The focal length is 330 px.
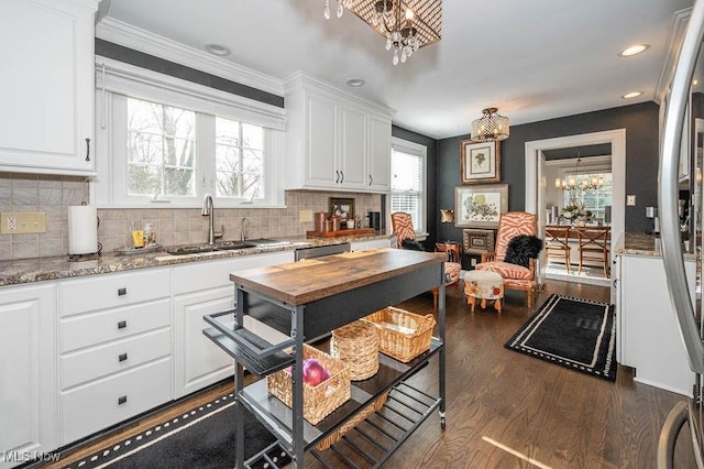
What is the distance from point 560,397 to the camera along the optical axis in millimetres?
2070

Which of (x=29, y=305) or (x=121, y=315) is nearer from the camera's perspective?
(x=29, y=305)

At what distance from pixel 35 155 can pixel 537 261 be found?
4934 millimetres

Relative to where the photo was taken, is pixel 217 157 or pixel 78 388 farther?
pixel 217 157

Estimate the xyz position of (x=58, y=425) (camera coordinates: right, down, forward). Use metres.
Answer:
(-1.44, 0.94, 1.62)

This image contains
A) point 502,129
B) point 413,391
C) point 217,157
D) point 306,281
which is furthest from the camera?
point 502,129

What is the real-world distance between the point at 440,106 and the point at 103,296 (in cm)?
376

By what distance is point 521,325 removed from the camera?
330cm

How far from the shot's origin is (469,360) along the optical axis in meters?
2.58

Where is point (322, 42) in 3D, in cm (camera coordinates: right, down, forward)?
(-22, -144, 246)

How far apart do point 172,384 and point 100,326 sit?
1.83 ft

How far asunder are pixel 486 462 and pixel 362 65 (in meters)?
2.91

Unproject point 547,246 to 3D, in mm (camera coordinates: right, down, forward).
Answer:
(3885, 230, 6523)

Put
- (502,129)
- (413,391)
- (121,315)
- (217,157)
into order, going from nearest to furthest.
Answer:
(121,315)
(413,391)
(217,157)
(502,129)

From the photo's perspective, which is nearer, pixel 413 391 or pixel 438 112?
pixel 413 391

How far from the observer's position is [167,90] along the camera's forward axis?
95.3 inches

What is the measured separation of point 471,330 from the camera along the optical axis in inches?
125

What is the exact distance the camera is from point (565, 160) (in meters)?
7.82

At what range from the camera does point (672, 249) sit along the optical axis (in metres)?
0.50

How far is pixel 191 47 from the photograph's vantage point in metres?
2.50

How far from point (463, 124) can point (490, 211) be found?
1394 mm

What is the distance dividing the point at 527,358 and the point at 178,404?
2529 millimetres

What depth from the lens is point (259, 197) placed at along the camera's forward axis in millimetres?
3191
